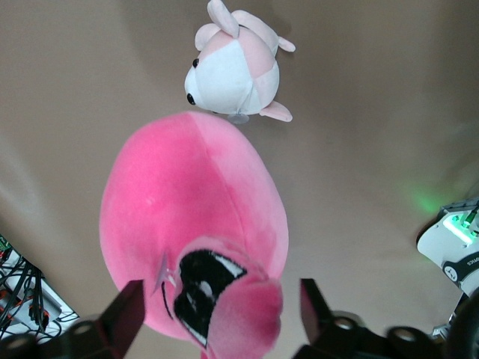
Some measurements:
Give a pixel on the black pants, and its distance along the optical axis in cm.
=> I don't see any black pants in this image.
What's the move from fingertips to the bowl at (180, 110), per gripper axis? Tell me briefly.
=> I can't spot any bowl.
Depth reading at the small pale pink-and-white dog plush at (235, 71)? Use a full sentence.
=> The z-distance from the camera to the small pale pink-and-white dog plush at (235, 71) is 31.7 cm.
